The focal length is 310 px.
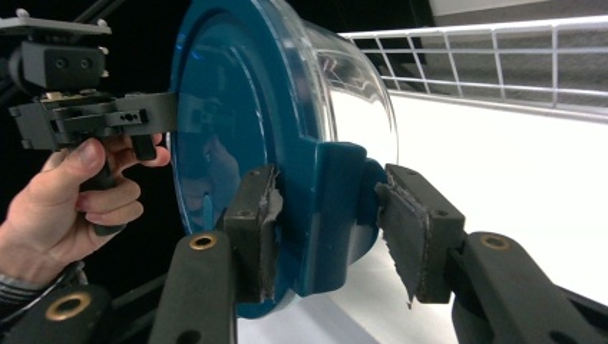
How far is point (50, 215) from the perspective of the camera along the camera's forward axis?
0.229 m

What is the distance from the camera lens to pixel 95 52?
24.6cm

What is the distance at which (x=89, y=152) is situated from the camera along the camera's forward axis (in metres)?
0.206

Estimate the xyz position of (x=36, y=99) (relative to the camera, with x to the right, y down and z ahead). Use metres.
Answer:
(-0.191, -0.052, 0.221)

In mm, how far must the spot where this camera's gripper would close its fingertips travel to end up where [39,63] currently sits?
229

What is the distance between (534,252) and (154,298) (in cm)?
34.4

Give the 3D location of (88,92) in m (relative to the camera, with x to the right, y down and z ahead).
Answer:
(-0.169, -0.062, 0.243)

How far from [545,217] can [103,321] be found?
1.253 feet

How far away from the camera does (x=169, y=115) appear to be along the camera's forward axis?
0.638 ft

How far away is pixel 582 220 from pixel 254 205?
1.178 feet

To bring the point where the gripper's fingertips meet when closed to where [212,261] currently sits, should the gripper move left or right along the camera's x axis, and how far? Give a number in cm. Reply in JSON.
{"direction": "left", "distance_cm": 2.6}

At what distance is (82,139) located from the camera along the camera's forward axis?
201 mm

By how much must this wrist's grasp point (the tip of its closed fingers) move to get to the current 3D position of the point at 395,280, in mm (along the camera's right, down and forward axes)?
(92, 114, 231)

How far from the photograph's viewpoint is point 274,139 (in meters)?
0.105

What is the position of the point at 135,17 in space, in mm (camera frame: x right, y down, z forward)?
(-554, -507, 1020)

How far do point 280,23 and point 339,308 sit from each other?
0.348m

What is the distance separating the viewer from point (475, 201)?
0.359 meters

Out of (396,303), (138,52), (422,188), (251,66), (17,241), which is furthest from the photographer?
(138,52)

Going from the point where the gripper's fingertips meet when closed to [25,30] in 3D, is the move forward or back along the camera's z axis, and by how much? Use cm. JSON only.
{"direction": "forward", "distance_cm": 9.7}

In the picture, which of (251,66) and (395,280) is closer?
(251,66)

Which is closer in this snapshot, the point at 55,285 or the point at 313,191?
the point at 313,191

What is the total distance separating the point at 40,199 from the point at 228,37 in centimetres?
19.3

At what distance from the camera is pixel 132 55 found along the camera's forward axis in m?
1.053

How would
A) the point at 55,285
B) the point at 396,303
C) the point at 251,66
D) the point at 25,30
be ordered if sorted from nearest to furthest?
the point at 251,66 < the point at 25,30 < the point at 55,285 < the point at 396,303

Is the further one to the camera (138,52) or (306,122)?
(138,52)

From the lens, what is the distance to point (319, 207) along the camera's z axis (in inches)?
3.53

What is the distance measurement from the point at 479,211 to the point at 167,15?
1.154 m
